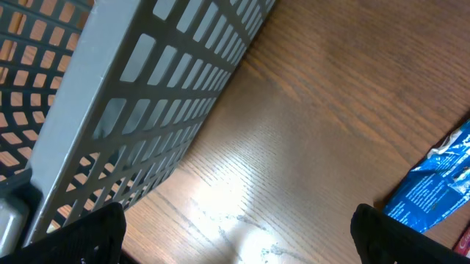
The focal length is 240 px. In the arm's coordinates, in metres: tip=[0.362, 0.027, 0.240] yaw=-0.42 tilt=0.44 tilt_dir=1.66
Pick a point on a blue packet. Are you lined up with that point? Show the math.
Blue packet: pixel (433, 193)
Spot straight below the gripper: (276, 143)
Offset right in the image ≈ 0.184 m
Offset up in the image ≈ -0.048 m
Image right, in the arm's axes = (cos(yaw), sin(yaw)) = (cos(-0.42), sin(-0.42)) = (0.913, -0.408)
Image up, in the arm's axes = (-sin(yaw), cos(yaw)) = (0.408, 0.913)
Move = offset right · image right + offset up · image up = 0.184 · (0.913, -0.408) + (-0.048) · (0.408, 0.913) = (0.148, -0.119) m
Goal = tip + move = (0.362, 0.027) + (0.148, -0.119) = (0.510, -0.092) m
Length of the move = √(0.148² + (-0.119)²) = 0.190 m
Lined up (within 0.02 m)? 0.190 ≥ 0.02, so no
